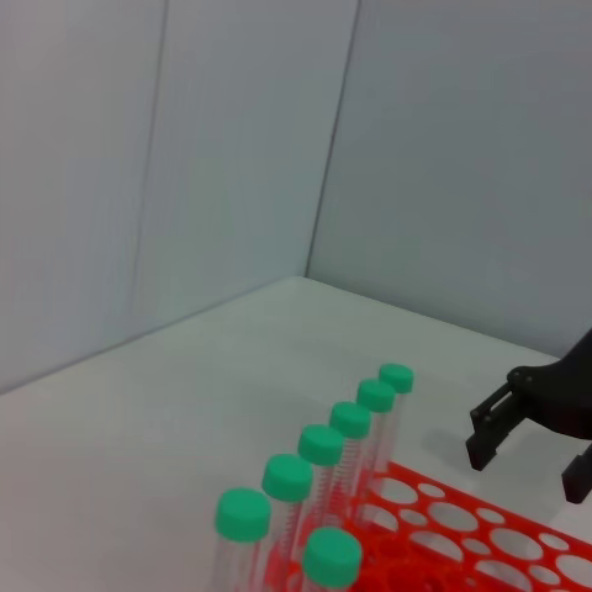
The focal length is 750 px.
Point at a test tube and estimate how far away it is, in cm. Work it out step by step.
Pixel: (333, 551)
Endpoints: (304, 559), (360, 559)
Span in pixels = 360 - 304 = 56 px
Actual span ~ 2.0 cm
Depth = focal length * actual span / span in pixels = 750 * 2.0 / 56 = 26.8 cm
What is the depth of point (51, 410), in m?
0.549
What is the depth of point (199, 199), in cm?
72.0
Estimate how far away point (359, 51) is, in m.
0.934
